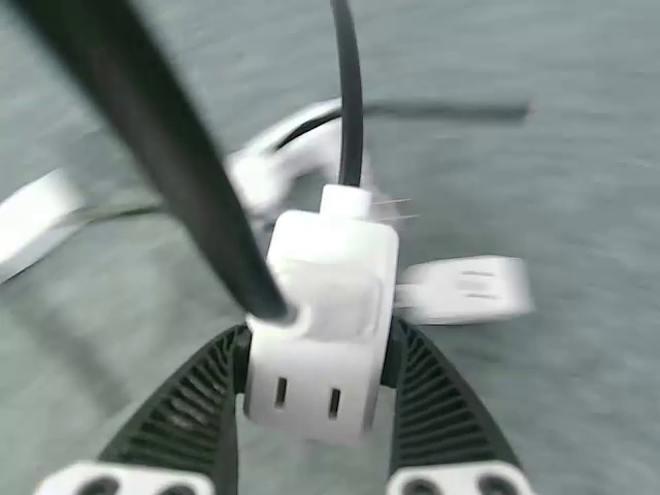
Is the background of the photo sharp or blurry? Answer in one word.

Blurry

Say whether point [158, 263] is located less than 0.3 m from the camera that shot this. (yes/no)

yes

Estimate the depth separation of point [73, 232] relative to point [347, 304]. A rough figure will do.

approx. 0.15 m

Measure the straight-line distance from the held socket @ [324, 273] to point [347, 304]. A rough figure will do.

approx. 0.01 m

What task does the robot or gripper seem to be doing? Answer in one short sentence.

It seems to be picking up or handling a white electrical connector on a cable.

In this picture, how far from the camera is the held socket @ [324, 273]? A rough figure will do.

approx. 0.11 m

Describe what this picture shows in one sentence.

Two black ribbed gripper fingers hold a white two-slot electrical connector with black cable attached, above a grey-green surface where other white connectors and cables lie.

